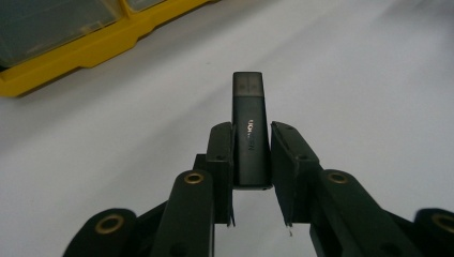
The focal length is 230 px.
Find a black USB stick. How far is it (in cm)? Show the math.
Location: (251, 152)
Opposite edges: (236, 131), (267, 130)
Size in pixels = sqrt((267 - 236)^2 + (131 - 130)^2) = 31 px
Real size ≈ 1.3 cm
Distance from the camera = focal length * real size / size in pixels = 230 * 1.3 / 31 = 9.6 cm
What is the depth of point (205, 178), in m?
0.07
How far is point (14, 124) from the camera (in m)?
0.20
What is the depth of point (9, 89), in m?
0.20
